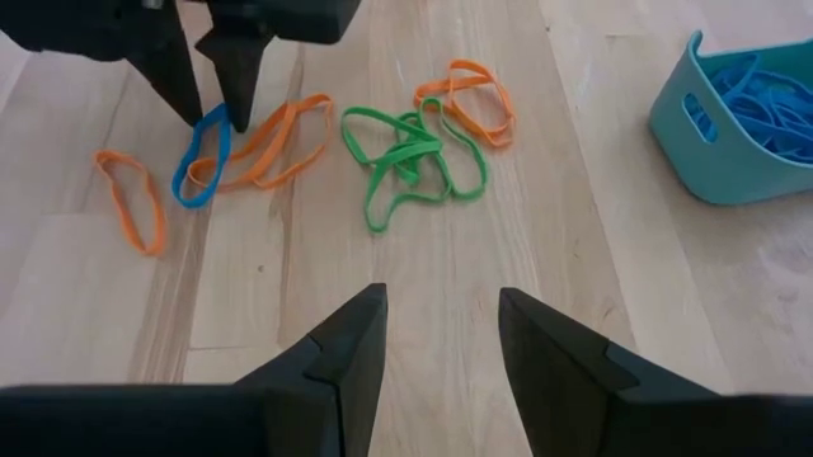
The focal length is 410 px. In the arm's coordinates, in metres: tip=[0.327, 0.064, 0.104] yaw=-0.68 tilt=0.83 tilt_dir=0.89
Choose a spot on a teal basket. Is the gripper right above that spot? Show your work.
Teal basket: at (732, 172)
Going straight down, the gripper lands at: (427, 368)
Gap right in the image ≈ 0.171 m
Gap up in the image ≈ 0.100 m
Image right, in the arm's axes = (cos(yaw), sin(yaw)) = (cos(-0.68), sin(-0.68)) = (0.778, -0.629)
Image up, in the arm's axes = (-sin(yaw), cos(yaw)) = (0.629, 0.778)
Move = gap right · image right + gap up · image up = 0.171 · (0.778, -0.629) + 0.100 · (0.629, 0.778) = (0.196, -0.030) m
Goal = tip + move = (0.327, 0.064) + (0.196, -0.030) = (0.523, 0.034) m
Distance to move = √(0.196² + (-0.030)²) = 0.198 m
Lined up (within 0.02 m)? 0.198 ≥ 0.02, so no
